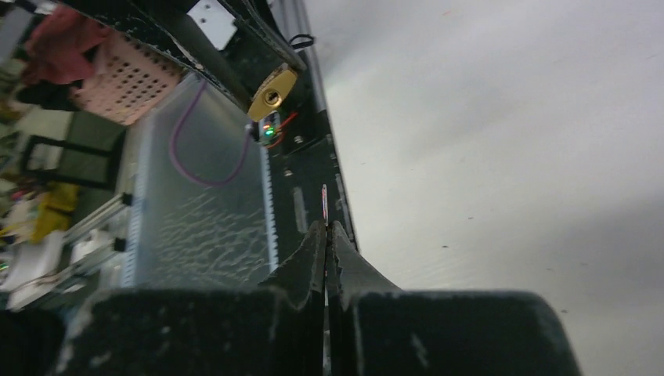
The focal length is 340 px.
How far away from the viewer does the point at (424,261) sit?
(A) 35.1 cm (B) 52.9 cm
A
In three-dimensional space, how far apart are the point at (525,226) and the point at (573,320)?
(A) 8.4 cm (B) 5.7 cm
A
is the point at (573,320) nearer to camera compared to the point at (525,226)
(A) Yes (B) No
A
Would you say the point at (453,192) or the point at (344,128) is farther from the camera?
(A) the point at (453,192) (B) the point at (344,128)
B
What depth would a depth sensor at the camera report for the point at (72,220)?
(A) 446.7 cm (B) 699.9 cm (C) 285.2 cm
C
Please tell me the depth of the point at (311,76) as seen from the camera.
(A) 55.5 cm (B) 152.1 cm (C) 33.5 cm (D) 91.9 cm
A
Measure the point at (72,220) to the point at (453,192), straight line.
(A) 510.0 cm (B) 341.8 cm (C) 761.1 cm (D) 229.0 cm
B
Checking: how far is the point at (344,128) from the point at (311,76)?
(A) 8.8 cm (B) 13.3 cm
B
